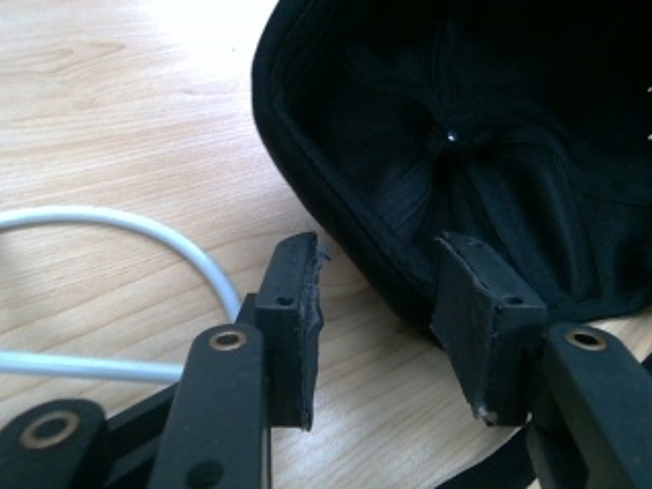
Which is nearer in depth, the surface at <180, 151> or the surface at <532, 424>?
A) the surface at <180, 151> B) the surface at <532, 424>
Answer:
B)
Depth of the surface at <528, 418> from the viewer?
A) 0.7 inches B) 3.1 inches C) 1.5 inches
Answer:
B)
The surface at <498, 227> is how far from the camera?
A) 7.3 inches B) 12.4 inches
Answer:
A)
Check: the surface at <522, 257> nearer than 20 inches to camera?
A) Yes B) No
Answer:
A)
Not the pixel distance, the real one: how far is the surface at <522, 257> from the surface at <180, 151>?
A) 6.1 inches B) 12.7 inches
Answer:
A)
